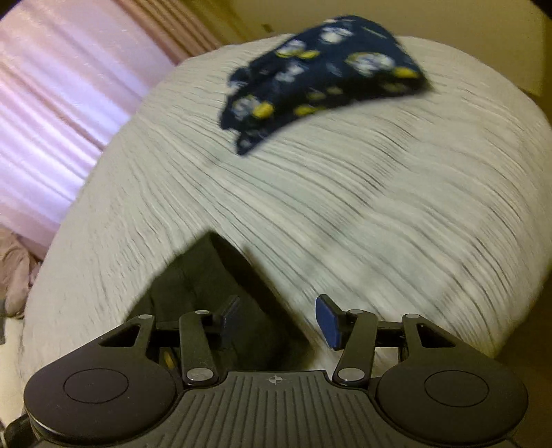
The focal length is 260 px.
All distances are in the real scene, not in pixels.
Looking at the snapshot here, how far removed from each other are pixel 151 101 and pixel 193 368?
1.389 m

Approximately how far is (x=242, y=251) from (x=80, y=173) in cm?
177.6

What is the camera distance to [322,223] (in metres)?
0.276

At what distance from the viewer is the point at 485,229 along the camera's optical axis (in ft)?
0.591

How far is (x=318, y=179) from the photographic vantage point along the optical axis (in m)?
0.299

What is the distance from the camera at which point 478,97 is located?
23.7 cm

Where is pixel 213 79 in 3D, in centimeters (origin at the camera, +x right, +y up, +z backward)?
(-20.9, 52.6, -71.7)

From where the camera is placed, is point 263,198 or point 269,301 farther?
point 263,198

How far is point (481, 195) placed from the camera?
0.628ft

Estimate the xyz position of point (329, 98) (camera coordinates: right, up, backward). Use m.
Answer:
(0.073, 0.201, -0.324)

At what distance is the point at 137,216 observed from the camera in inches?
21.97

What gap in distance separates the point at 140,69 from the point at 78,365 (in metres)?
1.950

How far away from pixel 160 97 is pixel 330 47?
0.988 m

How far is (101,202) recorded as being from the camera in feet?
2.601

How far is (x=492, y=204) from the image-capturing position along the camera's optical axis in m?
0.183

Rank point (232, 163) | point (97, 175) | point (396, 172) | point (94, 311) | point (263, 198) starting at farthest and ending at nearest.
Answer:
point (97, 175) > point (94, 311) > point (232, 163) > point (263, 198) > point (396, 172)

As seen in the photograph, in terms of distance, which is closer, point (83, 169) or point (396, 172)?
point (396, 172)

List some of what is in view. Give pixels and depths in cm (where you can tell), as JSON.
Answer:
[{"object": "pink curtain", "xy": [51, 102]}, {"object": "folded navy patterned garment", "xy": [323, 76], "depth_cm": 31.2}]
